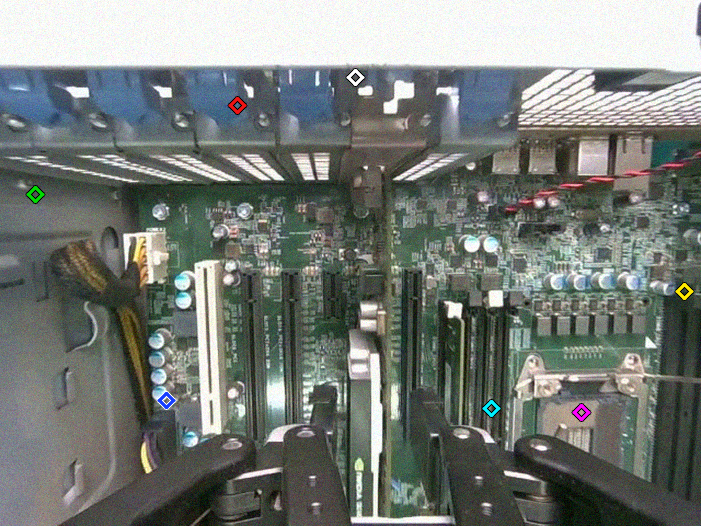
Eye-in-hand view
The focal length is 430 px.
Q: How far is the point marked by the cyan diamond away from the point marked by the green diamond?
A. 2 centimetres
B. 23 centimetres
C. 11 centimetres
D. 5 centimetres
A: B
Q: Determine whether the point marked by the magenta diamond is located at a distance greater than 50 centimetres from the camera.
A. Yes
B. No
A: B
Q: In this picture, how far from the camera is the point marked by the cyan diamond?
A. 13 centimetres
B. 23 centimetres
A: B
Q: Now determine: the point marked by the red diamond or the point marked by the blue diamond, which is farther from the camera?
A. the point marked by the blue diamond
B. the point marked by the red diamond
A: A
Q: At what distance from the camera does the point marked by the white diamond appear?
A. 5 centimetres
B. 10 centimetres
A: B
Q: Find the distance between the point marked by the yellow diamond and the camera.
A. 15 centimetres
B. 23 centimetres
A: B
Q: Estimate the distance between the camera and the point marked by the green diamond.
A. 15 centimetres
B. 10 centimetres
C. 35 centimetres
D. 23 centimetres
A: A
